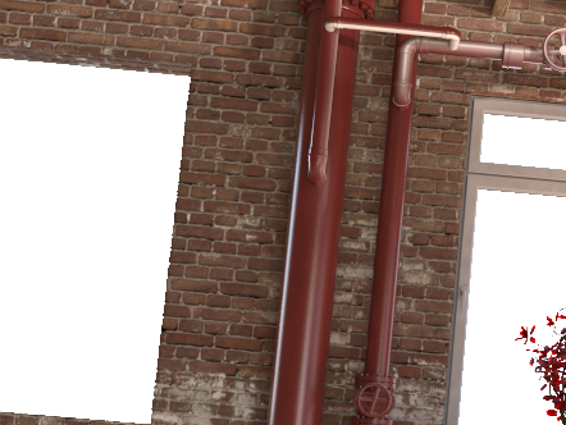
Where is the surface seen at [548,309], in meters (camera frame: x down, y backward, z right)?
(0.48, -5.56, 1.34)

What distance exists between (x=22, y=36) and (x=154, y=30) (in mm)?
651

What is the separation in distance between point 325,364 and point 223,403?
1.91 ft

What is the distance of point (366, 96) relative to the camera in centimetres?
576

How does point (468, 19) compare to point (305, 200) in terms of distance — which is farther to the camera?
point (468, 19)

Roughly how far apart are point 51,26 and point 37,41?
0.10 meters

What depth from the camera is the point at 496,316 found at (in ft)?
18.3

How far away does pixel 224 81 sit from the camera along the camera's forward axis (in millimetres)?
5832

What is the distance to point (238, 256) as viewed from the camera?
565cm

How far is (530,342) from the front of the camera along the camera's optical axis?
5.54m

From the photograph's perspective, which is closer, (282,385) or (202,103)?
(282,385)

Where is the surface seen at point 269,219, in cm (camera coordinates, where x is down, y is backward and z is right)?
(4, -567, -6)

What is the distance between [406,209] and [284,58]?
0.99 m

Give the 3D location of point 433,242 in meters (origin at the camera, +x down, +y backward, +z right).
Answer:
(0.15, -5.59, 0.75)

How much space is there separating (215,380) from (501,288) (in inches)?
58.6

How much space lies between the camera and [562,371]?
5147 millimetres

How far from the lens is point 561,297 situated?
18.3 ft

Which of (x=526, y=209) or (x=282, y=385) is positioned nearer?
(x=282, y=385)

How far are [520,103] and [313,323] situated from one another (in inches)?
63.3

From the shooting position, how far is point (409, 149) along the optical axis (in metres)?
5.48

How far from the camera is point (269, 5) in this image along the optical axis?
5892 millimetres
